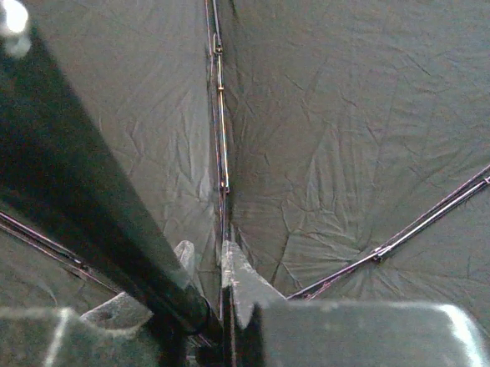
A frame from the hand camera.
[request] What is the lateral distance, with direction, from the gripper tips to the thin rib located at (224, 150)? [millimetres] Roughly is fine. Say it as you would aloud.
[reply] Right: ten millimetres.
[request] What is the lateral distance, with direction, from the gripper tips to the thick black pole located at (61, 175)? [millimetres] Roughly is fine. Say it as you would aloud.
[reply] Left: eleven millimetres.
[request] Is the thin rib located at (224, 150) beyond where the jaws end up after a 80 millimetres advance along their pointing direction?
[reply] Yep.
